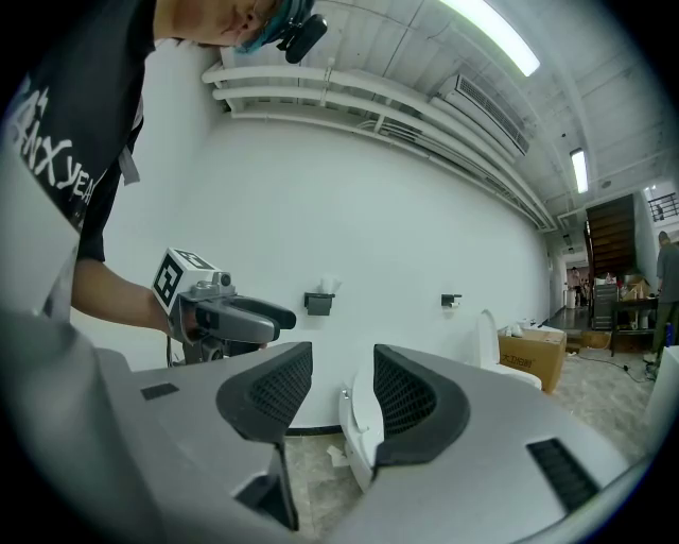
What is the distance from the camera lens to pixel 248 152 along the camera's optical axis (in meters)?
1.059

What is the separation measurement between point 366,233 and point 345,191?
377 millimetres

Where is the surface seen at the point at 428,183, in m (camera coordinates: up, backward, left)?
(0.866, -1.470, -0.898)

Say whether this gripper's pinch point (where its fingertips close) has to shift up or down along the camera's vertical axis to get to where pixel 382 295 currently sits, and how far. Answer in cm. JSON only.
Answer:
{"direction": "down", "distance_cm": 17.6}

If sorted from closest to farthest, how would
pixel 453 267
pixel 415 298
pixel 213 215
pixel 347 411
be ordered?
pixel 347 411 → pixel 213 215 → pixel 415 298 → pixel 453 267

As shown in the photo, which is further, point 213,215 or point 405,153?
point 405,153

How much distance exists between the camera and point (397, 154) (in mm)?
1425

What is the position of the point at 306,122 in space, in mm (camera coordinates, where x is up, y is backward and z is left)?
(1376, -1220, 361)

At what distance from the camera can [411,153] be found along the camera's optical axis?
1488mm

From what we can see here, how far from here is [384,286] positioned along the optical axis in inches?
46.00

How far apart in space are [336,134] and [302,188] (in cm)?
73.8

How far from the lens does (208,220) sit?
922 mm

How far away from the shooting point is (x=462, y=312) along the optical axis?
4.406 ft

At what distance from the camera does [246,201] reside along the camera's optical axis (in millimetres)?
1009

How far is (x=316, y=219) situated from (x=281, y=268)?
0.424 metres

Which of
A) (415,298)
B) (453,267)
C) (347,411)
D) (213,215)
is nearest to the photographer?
(347,411)

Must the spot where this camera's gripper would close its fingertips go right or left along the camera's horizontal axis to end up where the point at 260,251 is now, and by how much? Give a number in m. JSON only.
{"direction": "left", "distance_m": 0.545}

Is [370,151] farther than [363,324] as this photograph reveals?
Yes

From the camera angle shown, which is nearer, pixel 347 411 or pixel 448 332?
pixel 347 411

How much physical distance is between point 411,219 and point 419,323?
0.898m

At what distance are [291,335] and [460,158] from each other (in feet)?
8.247

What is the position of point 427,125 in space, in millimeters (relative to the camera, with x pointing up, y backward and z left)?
(1286, -1092, -773)

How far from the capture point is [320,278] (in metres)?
1.061

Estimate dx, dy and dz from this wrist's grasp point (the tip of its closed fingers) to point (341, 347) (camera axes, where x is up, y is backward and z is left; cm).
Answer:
(-51.6, -91.4, 0.9)

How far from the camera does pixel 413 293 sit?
1.222 metres

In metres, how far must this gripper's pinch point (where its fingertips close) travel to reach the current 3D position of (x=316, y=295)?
0.837

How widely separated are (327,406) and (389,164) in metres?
2.128
